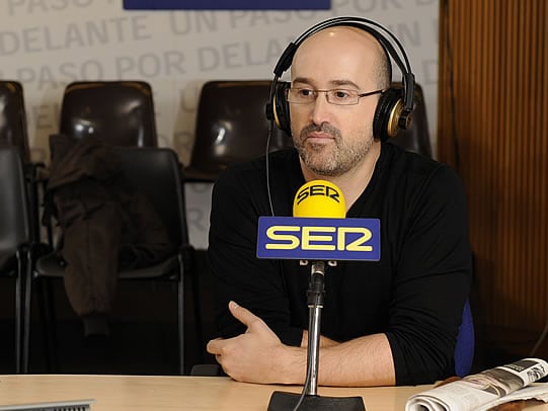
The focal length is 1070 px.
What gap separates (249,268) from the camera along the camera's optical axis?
2164 millimetres

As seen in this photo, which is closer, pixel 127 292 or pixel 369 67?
pixel 369 67

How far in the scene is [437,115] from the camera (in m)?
5.49

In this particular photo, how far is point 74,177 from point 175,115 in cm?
153

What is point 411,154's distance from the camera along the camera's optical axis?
2.33 meters

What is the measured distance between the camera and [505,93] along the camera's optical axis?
16.1ft

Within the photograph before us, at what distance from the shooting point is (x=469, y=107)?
517 cm

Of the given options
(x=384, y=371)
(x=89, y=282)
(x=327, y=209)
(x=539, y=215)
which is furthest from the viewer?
(x=539, y=215)

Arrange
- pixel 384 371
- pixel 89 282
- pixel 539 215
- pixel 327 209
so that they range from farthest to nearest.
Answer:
pixel 539 215 > pixel 89 282 > pixel 384 371 > pixel 327 209

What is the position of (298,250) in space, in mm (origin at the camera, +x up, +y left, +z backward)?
(-61, -33, -1459)

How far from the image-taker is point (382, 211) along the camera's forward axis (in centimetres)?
219

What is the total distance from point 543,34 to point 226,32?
1680 millimetres

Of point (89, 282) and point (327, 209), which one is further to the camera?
point (89, 282)

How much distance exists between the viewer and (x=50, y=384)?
1773mm

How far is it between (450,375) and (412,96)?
1.80 feet

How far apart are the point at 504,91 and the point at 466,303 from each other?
116 inches

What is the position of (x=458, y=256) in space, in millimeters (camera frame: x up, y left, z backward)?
(-102, -367, -2142)

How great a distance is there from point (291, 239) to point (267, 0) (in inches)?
167

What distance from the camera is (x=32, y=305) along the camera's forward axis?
4971mm

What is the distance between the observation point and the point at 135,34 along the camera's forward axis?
557 cm

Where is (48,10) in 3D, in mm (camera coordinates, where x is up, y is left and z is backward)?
(1017, 1178, -5564)

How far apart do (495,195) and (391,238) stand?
2916 millimetres
